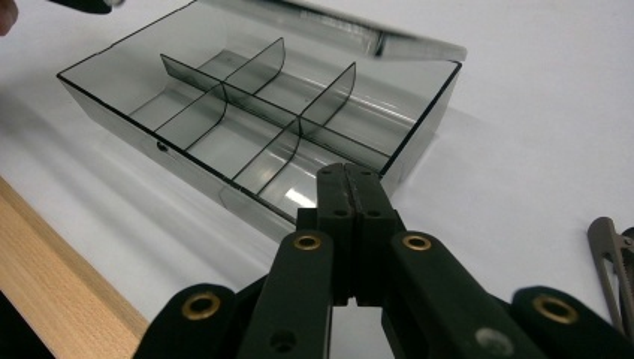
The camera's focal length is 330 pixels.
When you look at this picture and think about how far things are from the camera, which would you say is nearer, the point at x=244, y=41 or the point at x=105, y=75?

The point at x=105, y=75

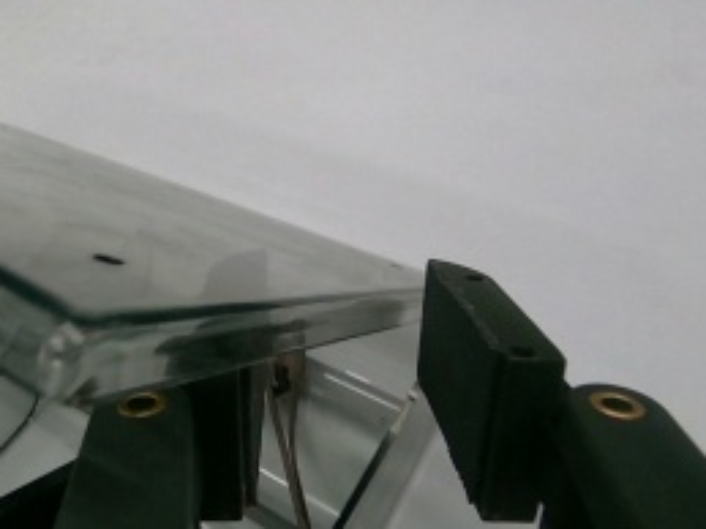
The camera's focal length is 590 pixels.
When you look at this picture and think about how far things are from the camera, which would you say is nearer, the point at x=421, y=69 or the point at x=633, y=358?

The point at x=633, y=358

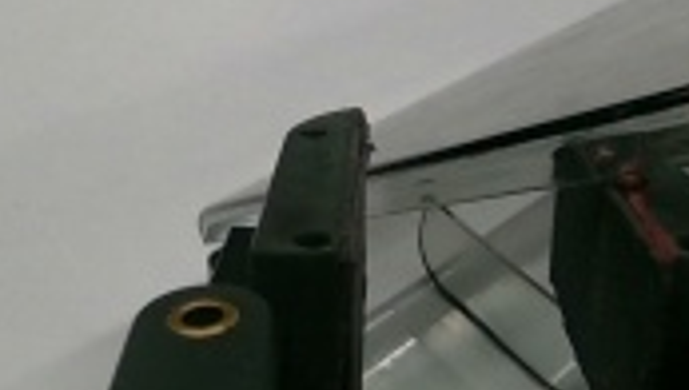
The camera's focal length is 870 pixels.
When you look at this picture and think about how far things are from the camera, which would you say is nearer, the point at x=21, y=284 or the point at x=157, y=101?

The point at x=21, y=284

